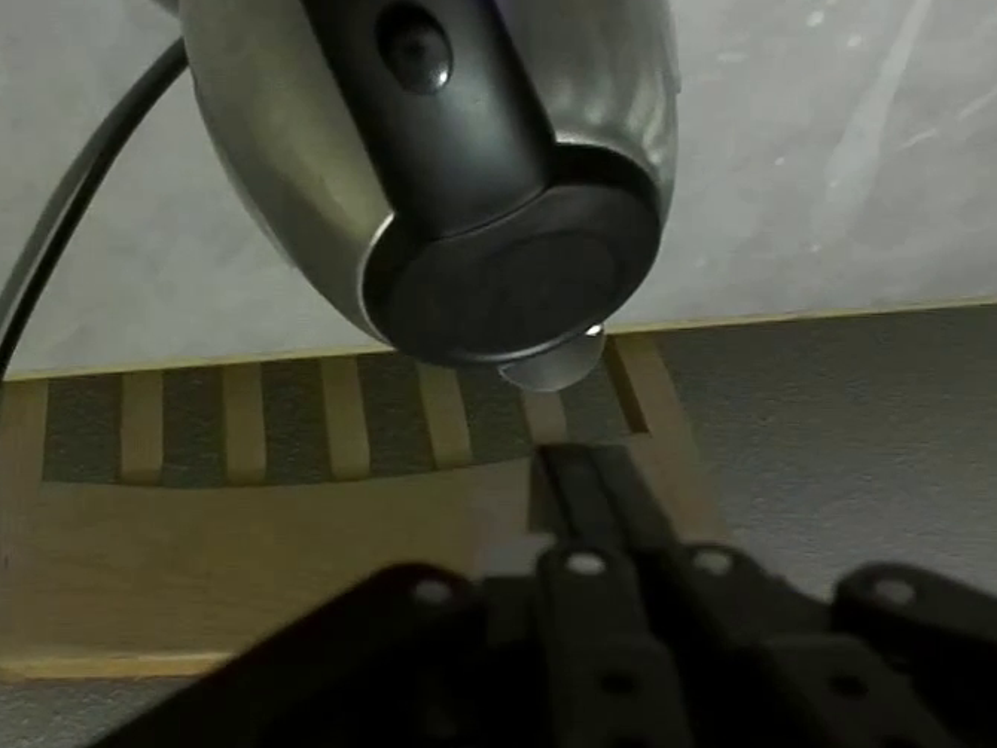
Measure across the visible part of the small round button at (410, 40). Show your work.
Real span ≈ 2.0 cm
Edges: (393, 5), (436, 91)
Span in pixels = sqrt((436 - 393)^2 + (91 - 5)^2) = 96 px
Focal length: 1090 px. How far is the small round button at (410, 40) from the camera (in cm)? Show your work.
Distance = focal length * real span / span in pixels = 1090 * 2.0 / 96 = 22.7 cm
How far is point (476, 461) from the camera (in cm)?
61.7
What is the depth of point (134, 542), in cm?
56.0
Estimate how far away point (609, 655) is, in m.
0.102
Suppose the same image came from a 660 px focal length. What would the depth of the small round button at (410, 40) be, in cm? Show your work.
Distance = focal length * real span / span in pixels = 660 * 2.0 / 96 = 13.8 cm
